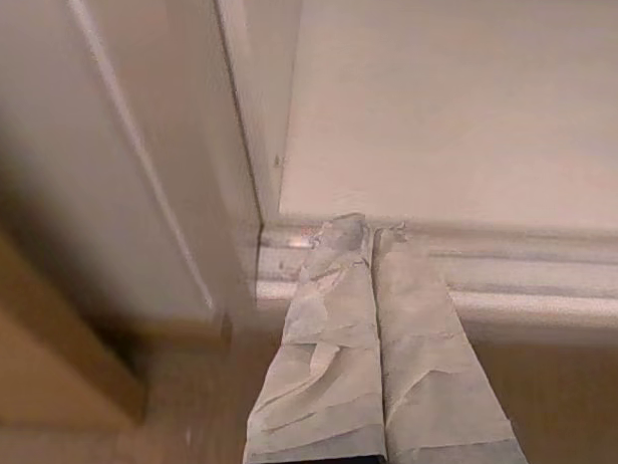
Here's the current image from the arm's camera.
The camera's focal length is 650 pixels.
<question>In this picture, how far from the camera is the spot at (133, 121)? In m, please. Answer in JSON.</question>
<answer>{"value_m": 0.421}</answer>
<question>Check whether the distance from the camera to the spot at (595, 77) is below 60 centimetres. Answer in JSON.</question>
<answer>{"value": false}</answer>
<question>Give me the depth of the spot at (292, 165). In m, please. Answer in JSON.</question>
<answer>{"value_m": 0.756}</answer>
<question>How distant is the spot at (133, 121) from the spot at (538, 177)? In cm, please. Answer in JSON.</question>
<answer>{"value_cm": 48.6}</answer>
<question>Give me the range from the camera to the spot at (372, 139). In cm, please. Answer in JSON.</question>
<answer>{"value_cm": 76.9}</answer>
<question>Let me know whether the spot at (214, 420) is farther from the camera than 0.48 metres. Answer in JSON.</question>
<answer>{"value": true}</answer>
